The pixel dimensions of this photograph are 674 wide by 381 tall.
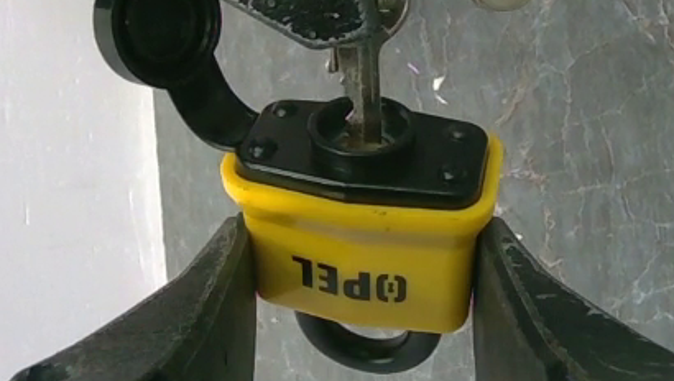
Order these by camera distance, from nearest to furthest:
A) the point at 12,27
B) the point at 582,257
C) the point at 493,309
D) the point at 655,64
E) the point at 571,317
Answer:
the point at 571,317 → the point at 493,309 → the point at 655,64 → the point at 582,257 → the point at 12,27

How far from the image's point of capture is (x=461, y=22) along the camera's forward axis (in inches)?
10.83

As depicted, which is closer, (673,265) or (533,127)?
(673,265)

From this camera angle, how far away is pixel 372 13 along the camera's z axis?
0.112 meters

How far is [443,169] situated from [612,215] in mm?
130

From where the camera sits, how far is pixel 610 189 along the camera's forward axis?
0.746 feet

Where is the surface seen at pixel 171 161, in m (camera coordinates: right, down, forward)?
(-0.133, -0.024, 0.585)

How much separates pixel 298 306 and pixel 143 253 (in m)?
0.533

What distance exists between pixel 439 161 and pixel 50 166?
545mm

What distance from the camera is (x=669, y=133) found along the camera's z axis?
0.206 meters

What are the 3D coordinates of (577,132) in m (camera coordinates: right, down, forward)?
(0.082, -0.020, 0.235)

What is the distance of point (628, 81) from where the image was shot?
0.707 feet

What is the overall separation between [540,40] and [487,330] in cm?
14.9

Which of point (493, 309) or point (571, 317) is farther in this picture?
point (493, 309)

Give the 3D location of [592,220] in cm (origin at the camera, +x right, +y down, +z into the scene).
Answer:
(8.6, 1.0, 23.6)

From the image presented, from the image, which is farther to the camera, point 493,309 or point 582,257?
point 582,257

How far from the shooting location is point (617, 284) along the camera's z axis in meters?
0.231

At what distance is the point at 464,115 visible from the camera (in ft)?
0.924

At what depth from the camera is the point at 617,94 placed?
0.219 meters

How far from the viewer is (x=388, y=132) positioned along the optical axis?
12.6cm

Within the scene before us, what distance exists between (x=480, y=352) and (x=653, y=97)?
117mm

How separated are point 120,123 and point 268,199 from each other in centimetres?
53.5

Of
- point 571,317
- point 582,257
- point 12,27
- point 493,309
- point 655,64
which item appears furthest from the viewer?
point 12,27
